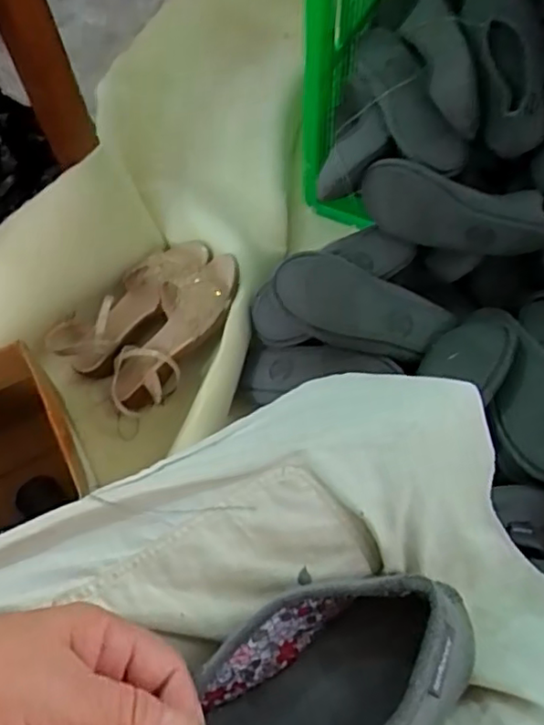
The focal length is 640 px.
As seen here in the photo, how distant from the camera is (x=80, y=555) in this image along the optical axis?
0.341 m

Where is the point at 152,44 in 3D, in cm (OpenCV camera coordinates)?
(-21.8, -58.4, 115.9)

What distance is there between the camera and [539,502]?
2.210ft

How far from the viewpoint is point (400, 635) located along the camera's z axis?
33.0 cm

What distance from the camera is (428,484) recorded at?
357 millimetres

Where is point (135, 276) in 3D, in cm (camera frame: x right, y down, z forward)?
(-19.3, -12.2, 90.1)

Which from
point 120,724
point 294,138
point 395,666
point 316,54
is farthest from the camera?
point 294,138

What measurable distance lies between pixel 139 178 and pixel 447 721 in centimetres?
92.3

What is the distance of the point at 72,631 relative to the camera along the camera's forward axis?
0.258 metres

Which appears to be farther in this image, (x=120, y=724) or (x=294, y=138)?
(x=294, y=138)

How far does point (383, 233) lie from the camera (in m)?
0.804

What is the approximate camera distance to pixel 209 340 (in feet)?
2.773

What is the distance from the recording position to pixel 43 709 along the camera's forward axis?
229 millimetres

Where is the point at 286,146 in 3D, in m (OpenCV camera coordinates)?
(0.022, -0.335, 0.979)

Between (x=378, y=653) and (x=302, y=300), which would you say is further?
(x=302, y=300)

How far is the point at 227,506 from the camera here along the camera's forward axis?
1.135ft

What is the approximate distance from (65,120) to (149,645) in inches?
26.23

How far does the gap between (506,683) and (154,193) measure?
0.920 m

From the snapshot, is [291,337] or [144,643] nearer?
[144,643]

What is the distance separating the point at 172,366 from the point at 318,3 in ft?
1.539

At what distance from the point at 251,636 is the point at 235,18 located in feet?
4.060

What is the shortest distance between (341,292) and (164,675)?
0.537 metres

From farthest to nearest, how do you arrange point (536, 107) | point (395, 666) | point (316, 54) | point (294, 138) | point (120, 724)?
point (294, 138) > point (316, 54) > point (536, 107) > point (395, 666) > point (120, 724)
